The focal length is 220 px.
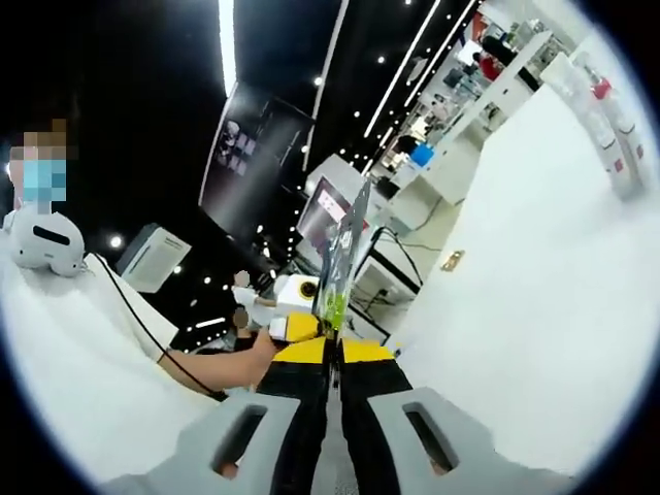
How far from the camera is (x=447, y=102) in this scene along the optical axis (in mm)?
4014

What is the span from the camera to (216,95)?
1626mm

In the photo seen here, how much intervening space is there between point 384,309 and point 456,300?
2174mm

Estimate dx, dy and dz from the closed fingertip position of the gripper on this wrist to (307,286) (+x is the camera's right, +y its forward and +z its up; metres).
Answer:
(-0.043, 0.156, -0.002)

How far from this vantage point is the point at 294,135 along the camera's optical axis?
1.919ft

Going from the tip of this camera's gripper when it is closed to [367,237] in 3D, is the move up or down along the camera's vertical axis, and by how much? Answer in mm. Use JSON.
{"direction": "up", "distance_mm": 71}

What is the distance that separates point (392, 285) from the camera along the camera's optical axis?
2.09 metres

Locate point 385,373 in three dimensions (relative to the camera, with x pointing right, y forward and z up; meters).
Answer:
(0.020, 0.069, -0.049)

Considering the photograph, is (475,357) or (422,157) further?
(422,157)

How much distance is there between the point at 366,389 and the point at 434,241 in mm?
2982

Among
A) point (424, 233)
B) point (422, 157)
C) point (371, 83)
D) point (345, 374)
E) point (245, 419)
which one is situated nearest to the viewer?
point (245, 419)

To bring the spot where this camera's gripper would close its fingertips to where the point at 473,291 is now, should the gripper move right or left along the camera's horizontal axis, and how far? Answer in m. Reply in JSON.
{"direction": "right", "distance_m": 0.242}

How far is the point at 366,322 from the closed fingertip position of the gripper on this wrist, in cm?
174.6

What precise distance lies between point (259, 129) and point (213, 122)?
76.82 inches

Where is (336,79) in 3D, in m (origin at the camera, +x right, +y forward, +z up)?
(0.084, 3.006, 2.827)

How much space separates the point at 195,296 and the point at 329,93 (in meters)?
4.92

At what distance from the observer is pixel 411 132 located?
4861mm

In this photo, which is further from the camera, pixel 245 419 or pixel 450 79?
pixel 450 79

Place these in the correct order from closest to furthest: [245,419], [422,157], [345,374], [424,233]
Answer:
[245,419] → [345,374] → [422,157] → [424,233]

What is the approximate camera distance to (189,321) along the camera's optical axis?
411.6 cm

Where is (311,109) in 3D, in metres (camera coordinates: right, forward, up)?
(-0.326, 3.093, 2.187)

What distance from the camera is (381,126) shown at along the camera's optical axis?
5.12 metres

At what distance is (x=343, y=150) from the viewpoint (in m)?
5.39

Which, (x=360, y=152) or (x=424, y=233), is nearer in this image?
(x=424, y=233)

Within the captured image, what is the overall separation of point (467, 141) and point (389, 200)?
1817 mm

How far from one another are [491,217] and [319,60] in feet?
10.03

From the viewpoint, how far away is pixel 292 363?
0.261 feet
